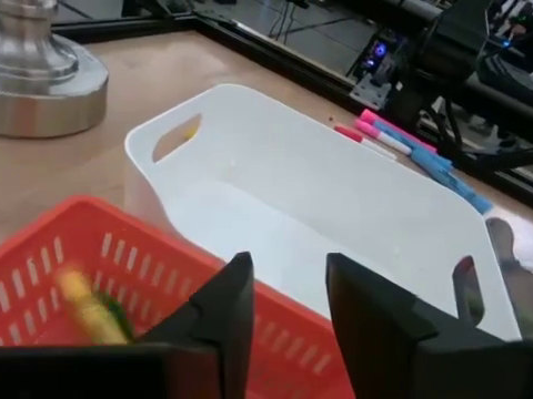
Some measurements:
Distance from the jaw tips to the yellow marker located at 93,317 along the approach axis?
3.6 cm

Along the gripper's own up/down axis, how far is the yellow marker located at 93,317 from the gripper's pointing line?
down by 4.7 cm

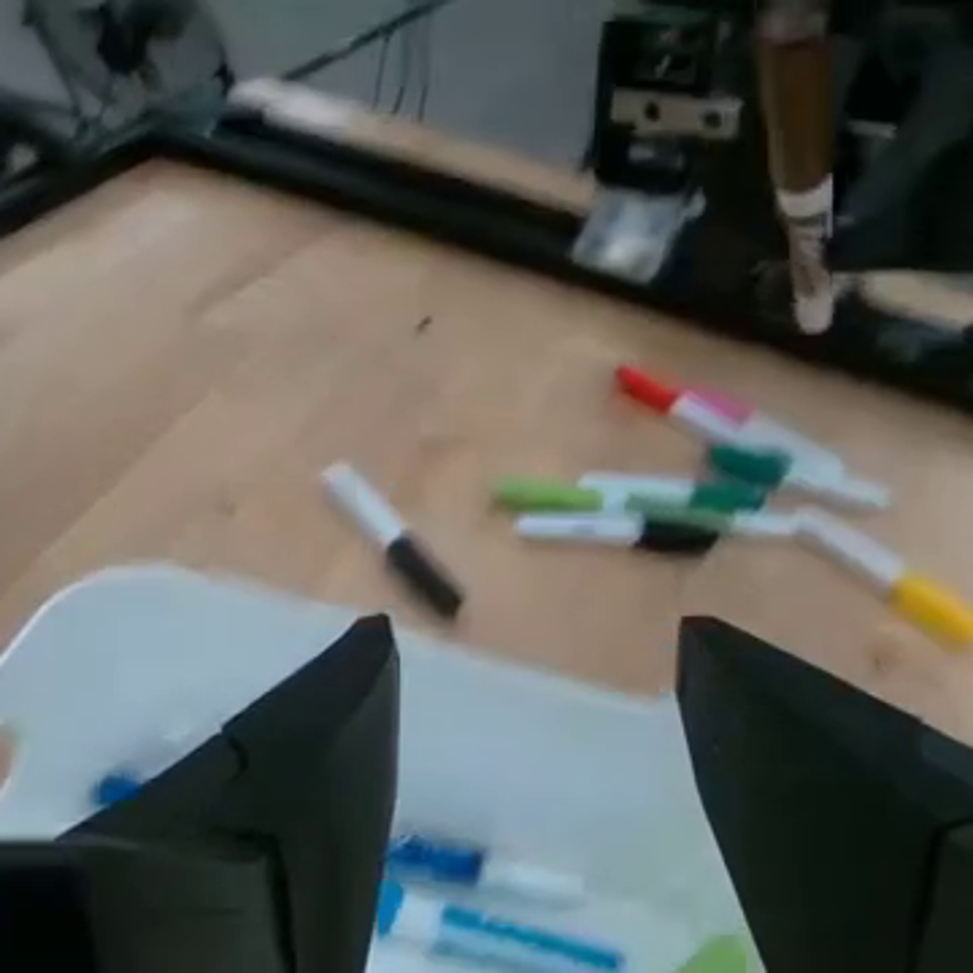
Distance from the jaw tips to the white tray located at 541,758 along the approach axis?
9.0 cm

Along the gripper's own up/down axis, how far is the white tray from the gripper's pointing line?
down by 8.3 cm

